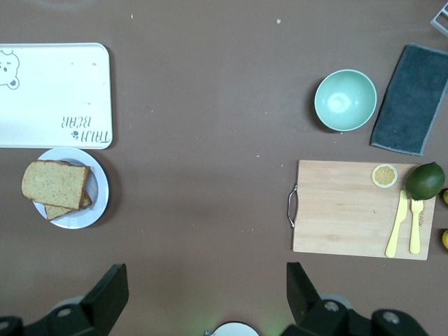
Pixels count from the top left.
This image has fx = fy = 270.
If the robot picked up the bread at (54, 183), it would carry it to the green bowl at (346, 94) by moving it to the right in the frame.
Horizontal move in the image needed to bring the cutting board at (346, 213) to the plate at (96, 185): left.
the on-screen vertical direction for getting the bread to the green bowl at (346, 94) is up
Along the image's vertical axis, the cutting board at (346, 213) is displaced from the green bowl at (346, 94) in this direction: down.
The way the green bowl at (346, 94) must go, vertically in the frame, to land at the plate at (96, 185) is down.
